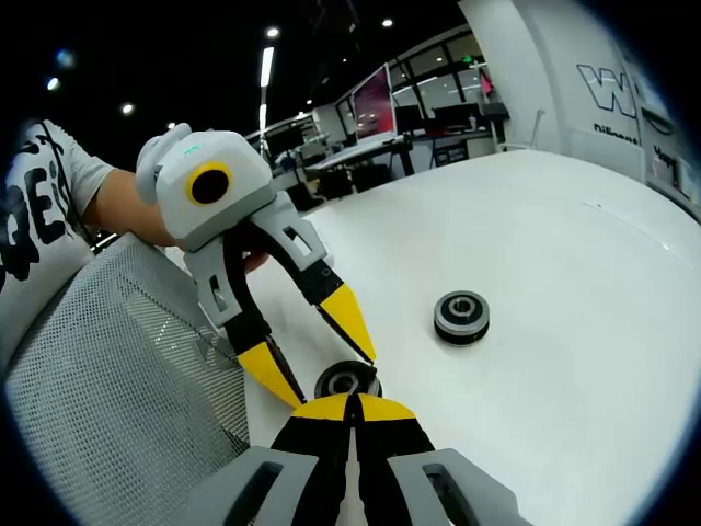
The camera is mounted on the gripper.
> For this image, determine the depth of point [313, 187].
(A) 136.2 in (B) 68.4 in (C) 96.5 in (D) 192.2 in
(A)
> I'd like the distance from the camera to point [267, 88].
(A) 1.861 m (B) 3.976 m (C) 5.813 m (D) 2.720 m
(D)
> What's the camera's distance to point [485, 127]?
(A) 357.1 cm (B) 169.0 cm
(B)
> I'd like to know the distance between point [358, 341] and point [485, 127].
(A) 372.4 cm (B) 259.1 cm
(B)
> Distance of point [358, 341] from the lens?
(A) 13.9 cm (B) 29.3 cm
(A)
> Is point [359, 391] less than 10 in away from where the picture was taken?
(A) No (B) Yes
(B)
